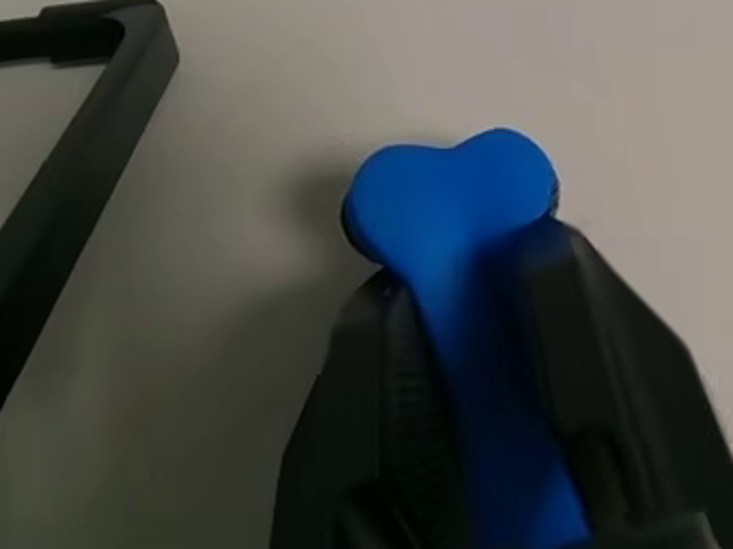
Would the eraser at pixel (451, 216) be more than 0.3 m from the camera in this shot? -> no
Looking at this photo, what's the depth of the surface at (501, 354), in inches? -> 4.7 in
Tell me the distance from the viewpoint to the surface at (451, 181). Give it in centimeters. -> 12.6 cm
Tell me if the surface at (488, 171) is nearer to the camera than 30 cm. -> yes
